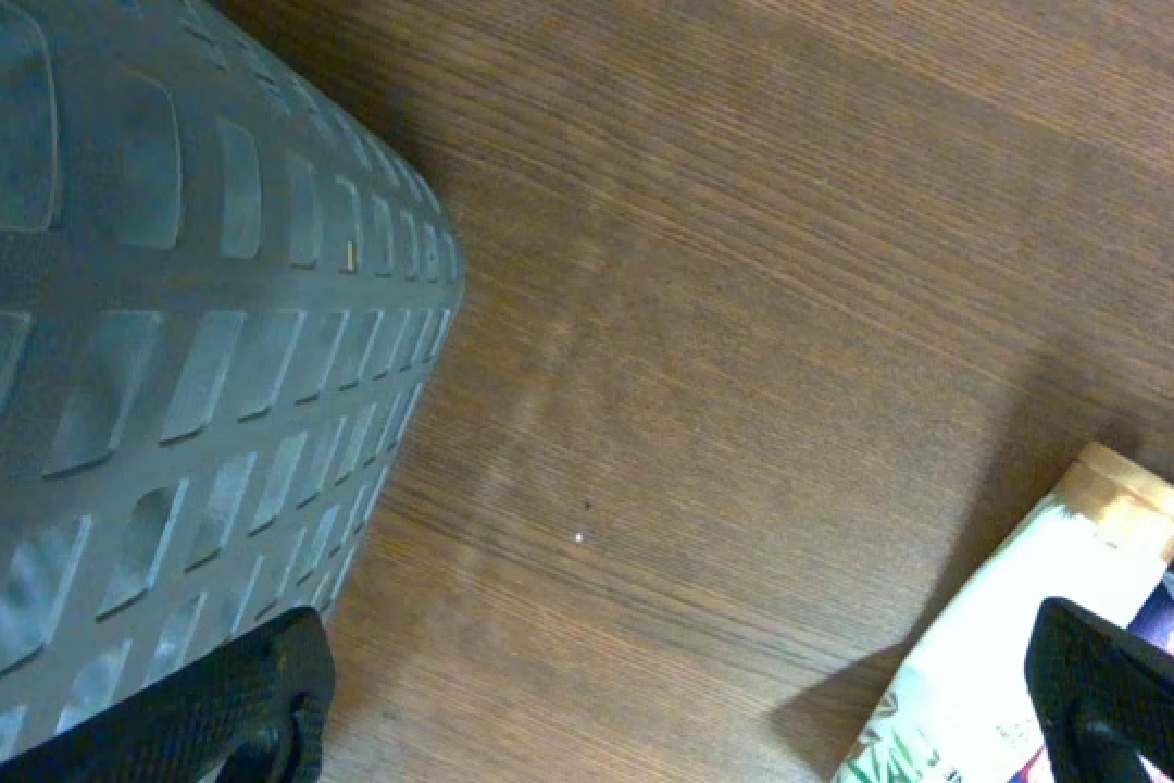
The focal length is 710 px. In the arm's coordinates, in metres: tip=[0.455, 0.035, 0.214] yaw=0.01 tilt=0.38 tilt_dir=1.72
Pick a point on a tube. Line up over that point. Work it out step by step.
Tube: pixel (1090, 547)
Going straight down, the gripper lands at: (710, 429)
Error right in the image ≈ 0.147 m
Error up in the image ≈ -0.037 m
Image right, in the arm's axes = (cos(yaw), sin(yaw)) = (cos(0.01), sin(0.01)) = (1.000, 0.010)
Image up, in the arm's axes = (-sin(yaw), cos(yaw)) = (-0.010, 1.000)
Move = error right × image right + error up × image up = 0.147 × (1.000, 0.010) + (-0.037) × (-0.010, 1.000) = (0.147, -0.036) m
New position = tip + move = (0.455, 0.035) + (0.147, -0.036) = (0.602, -0.001) m
Distance to move = √(0.147² + (-0.036)²) = 0.151 m
Already lined up (within 0.02 m)? 0.151 ≥ 0.02, so no
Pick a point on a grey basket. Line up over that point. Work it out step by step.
Grey basket: pixel (227, 275)
Going straight down, the gripper lands at: (710, 429)
Error right in the image ≈ -0.083 m
Error up in the image ≈ 0.051 m
Image right, in the arm's axes = (cos(yaw), sin(yaw)) = (cos(0.01), sin(0.01)) = (1.000, 0.010)
Image up, in the arm's axes = (-sin(yaw), cos(yaw)) = (-0.010, 1.000)
Move = error right × image right + error up × image up = -0.083 × (1.000, 0.010) + 0.051 × (-0.010, 1.000) = (-0.084, 0.050) m
New position = tip + move = (0.455, 0.035) + (-0.084, 0.050) = (0.371, 0.085) m
Distance to move = √((-0.084)² + 0.050²) = 0.098 m
Already lined up (within 0.02 m)? 0.098 ≥ 0.02, so no
